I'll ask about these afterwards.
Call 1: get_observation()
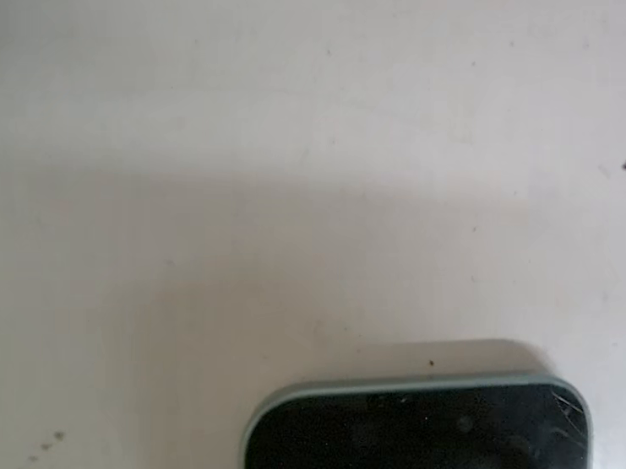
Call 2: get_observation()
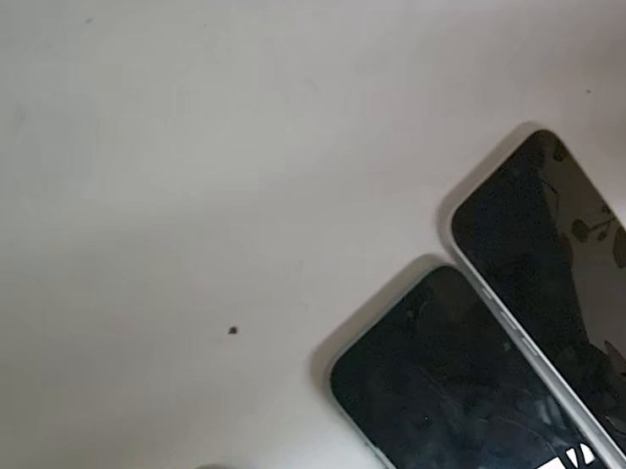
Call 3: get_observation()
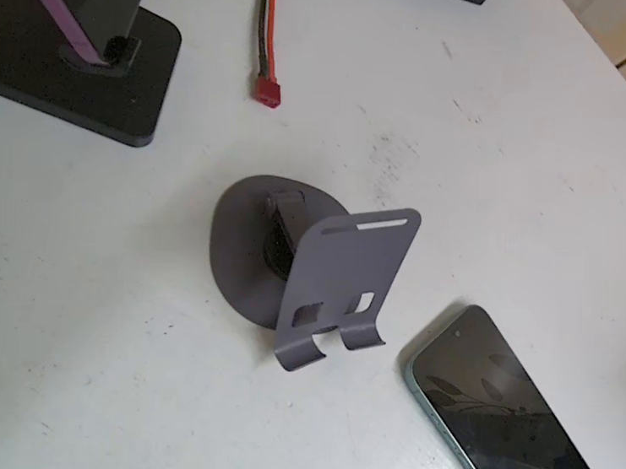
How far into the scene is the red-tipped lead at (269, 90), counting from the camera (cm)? 34.2 cm
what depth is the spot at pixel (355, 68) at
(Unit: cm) 38.5 cm
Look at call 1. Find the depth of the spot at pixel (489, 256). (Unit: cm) 11.6 cm
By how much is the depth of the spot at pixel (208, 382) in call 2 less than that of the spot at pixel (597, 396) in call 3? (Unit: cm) 14.2 cm
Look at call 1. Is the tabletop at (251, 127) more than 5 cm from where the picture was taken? Yep
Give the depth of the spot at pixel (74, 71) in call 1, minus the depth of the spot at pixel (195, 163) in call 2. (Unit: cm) -10.9 cm
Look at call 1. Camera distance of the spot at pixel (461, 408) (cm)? 10.6 cm
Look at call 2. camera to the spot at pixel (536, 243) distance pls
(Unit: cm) 22.8 cm
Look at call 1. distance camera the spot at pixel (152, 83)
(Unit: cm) 11.7 cm
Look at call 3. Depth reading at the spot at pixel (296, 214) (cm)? 30.5 cm
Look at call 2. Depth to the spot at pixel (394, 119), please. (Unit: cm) 24.1 cm
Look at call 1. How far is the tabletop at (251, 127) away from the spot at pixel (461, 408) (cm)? 6.5 cm
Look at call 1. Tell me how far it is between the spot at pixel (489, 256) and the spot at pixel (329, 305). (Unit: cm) 3.5 cm
